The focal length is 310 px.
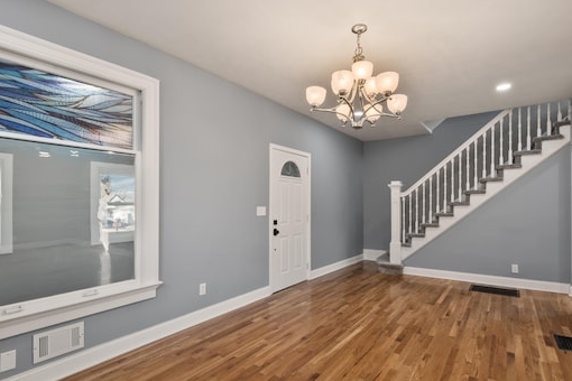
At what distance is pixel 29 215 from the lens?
2.29 m

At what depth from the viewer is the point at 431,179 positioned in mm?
5420

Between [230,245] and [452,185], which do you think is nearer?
[230,245]

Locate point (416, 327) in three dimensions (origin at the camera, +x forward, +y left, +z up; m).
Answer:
(3.15, -1.36, -1.43)

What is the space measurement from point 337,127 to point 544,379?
178 inches

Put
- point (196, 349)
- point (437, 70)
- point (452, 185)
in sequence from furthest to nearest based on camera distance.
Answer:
1. point (452, 185)
2. point (437, 70)
3. point (196, 349)

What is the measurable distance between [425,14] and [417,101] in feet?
7.00

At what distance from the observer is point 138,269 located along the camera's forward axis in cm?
286

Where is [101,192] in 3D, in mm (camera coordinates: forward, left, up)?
(2656, 1529, -14)

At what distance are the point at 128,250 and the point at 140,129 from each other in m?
1.10

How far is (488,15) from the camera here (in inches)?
93.4

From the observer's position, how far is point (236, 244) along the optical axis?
12.6ft

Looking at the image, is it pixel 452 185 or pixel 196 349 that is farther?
pixel 452 185

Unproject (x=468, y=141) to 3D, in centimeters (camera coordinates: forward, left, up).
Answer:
(518, -313, 84)

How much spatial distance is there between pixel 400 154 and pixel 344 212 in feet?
5.96

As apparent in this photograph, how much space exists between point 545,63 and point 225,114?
11.5 ft

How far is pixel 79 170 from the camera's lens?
2547 mm

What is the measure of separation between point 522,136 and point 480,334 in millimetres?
3910

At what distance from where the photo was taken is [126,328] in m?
2.75

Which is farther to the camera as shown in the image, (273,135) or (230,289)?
(273,135)

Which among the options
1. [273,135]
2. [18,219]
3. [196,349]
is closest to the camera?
[18,219]

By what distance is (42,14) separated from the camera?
235cm

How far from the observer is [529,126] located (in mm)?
5001
